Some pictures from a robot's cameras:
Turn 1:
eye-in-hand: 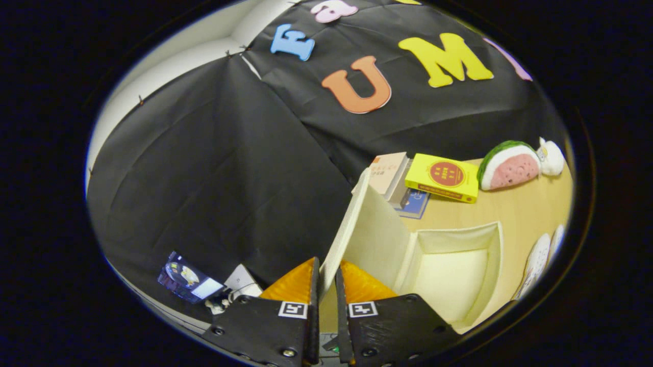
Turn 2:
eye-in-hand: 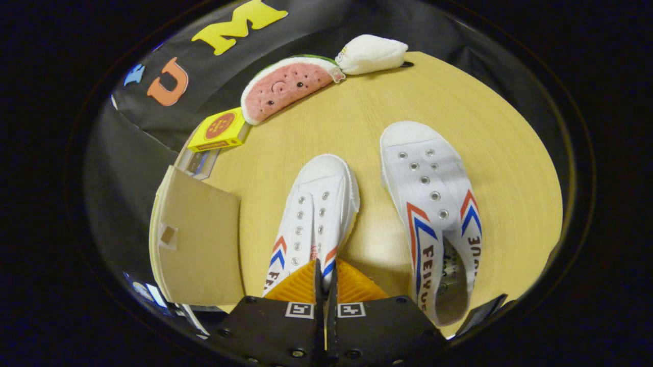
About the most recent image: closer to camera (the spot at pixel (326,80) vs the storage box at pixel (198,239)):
The storage box at pixel (198,239).
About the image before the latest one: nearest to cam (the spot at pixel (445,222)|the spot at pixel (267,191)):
The spot at pixel (445,222).
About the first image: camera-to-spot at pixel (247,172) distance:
76.2 cm.
